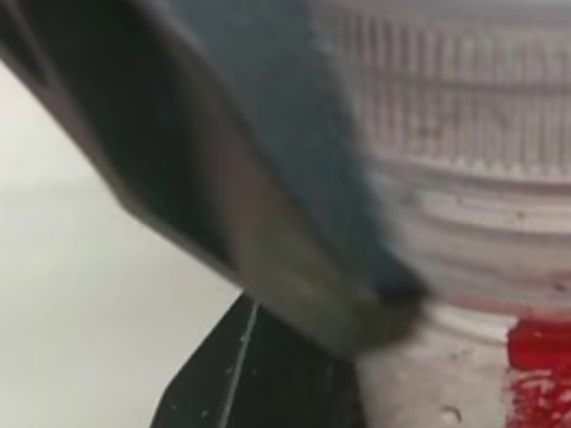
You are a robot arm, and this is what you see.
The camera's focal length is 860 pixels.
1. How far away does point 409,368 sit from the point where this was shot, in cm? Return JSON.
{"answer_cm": 6}
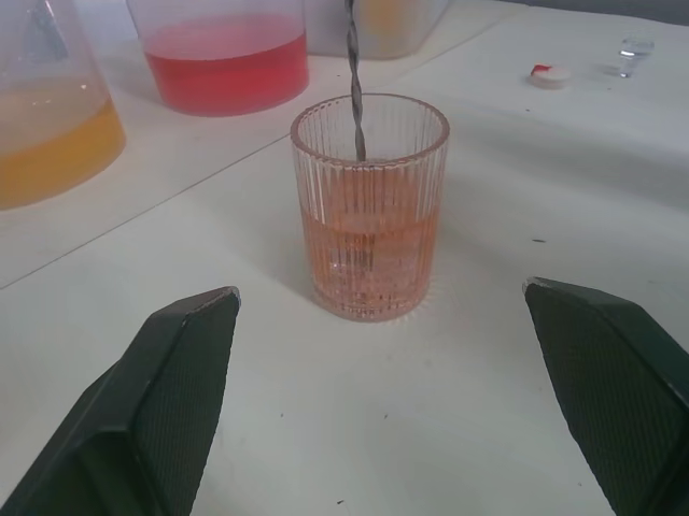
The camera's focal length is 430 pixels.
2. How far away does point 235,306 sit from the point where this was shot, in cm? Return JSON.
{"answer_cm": 10}
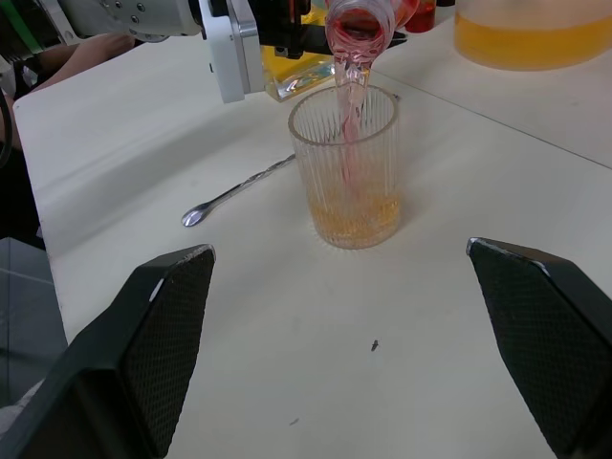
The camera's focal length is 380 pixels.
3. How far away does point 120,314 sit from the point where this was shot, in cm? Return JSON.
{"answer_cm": 6}
